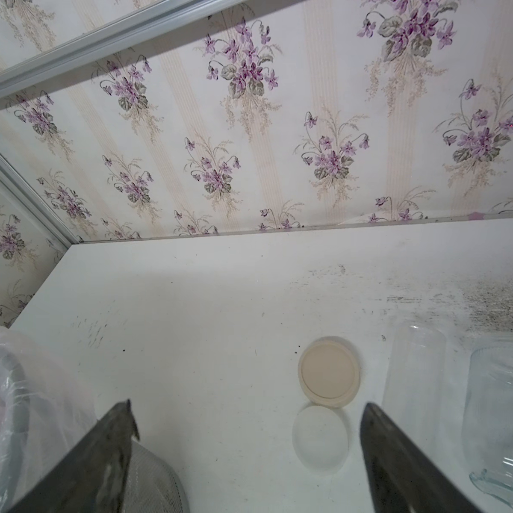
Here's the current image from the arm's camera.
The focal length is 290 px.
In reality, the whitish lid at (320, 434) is 6.6 centimetres wide.
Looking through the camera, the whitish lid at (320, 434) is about 35.6 centimetres away.
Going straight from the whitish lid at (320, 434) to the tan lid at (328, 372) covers 7.2 centimetres.
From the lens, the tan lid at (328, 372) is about 39.5 centimetres away.
